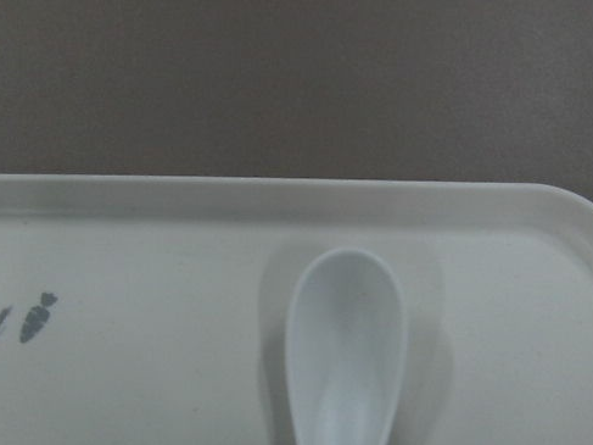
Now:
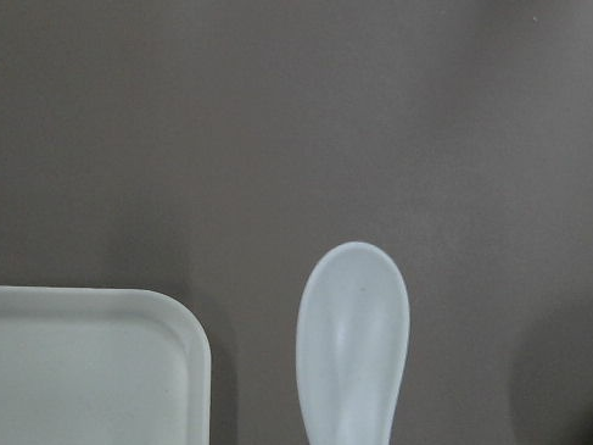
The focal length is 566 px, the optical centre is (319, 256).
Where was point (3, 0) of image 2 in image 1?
out of view
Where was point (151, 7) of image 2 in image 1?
out of view
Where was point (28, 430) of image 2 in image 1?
[410, 373]
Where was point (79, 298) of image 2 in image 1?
[450, 200]
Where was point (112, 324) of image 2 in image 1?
[491, 237]
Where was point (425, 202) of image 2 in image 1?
out of view
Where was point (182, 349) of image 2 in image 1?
[590, 269]
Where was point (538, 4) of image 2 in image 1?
out of view
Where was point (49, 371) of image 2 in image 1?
[422, 296]
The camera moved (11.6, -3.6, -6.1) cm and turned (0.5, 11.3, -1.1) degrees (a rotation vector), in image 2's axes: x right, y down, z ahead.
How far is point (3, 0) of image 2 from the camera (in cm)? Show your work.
Match in image 1: out of view, so can't triangulate
Estimated depth ≈ 31.9 cm
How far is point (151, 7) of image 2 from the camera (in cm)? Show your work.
Match in image 1: out of view, so can't triangulate
Estimated depth ≈ 33.9 cm
